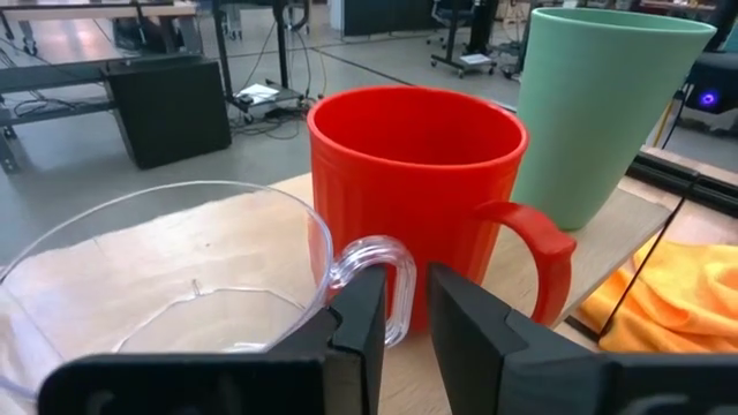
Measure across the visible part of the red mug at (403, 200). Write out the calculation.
Actual size ≈ 7.5 cm
Opposite edges: (311, 170), (497, 231)
Apparent size = √((497 − 311)² + (231 − 170)²) = 196 px
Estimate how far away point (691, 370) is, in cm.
3.5
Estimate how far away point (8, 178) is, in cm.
200.7
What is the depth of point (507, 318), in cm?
6.9
